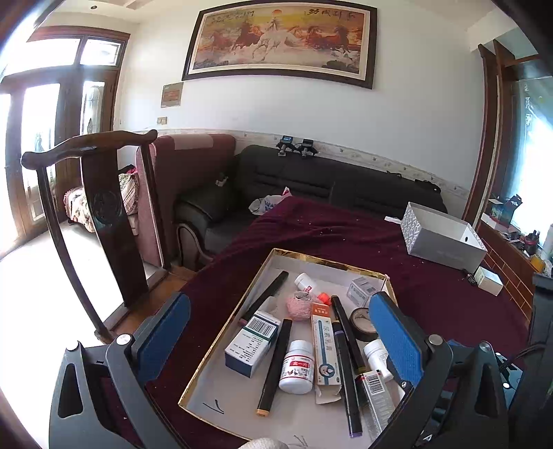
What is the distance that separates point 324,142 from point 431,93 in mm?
1159

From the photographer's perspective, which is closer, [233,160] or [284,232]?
[284,232]

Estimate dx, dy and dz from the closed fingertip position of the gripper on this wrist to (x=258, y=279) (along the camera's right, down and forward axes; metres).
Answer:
(-0.030, 0.035, 0.189)

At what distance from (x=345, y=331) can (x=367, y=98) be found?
5.997 ft

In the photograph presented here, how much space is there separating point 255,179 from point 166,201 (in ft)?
2.35

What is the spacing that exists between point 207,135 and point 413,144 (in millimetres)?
1704

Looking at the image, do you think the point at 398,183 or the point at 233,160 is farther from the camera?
the point at 233,160

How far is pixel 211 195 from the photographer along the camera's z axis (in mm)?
1389

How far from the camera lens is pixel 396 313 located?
0.267 feet

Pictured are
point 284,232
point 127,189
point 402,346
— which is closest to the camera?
point 402,346

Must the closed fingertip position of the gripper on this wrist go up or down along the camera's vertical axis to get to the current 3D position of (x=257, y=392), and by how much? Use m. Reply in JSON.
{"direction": "down", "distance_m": 0.138}

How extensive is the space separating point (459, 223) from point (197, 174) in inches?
60.86

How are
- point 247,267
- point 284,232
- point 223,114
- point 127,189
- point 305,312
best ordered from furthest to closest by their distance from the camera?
point 223,114, point 127,189, point 284,232, point 247,267, point 305,312

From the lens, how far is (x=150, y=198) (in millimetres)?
591

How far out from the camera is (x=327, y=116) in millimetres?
1556

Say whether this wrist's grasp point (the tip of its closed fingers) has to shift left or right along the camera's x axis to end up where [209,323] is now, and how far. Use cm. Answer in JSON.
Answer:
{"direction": "left", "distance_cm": 9.2}

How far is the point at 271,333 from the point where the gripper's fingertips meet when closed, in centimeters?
12.6

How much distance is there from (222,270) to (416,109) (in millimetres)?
1947

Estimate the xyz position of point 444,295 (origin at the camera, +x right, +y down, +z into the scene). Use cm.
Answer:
(39.7, 14.6, 37.3)

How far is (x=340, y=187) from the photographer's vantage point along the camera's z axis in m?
1.50

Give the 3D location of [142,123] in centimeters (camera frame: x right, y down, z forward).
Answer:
(-170.6, -139.8, 201.3)

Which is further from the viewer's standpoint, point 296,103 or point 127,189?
point 296,103

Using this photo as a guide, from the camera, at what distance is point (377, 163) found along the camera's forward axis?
158.8 cm

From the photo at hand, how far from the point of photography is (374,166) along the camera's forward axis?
1.61 metres

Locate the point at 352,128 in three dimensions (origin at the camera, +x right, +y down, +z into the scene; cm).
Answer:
(62.9, -88.4, 153.9)

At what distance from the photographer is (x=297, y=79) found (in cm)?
148.3

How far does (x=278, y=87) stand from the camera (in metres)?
1.55
